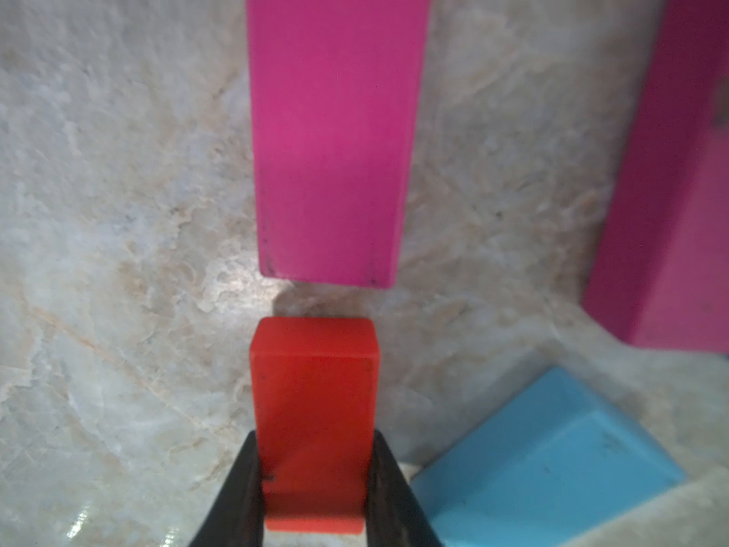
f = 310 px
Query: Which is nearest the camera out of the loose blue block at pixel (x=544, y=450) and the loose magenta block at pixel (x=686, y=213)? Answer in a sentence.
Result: The loose magenta block is nearer the lens.
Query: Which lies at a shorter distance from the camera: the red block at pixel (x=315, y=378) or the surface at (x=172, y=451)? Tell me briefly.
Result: Looks like the red block at pixel (x=315, y=378).
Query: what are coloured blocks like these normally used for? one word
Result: Building
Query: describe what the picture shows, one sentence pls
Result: Dark gripper fingers are at a red block on a marbled stone-like surface, with magenta and blue blocks around it.
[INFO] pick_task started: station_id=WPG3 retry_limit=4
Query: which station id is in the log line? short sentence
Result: The station ID is WPG3.
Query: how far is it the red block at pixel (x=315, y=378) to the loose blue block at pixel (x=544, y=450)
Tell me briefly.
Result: Approximately 2.2 inches.
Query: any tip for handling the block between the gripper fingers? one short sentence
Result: Keep a steady grip on its sides and lift it straight up so it doesn't knock its neighbour.
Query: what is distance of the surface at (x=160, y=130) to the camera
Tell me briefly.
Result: Approximately 2.7 inches.
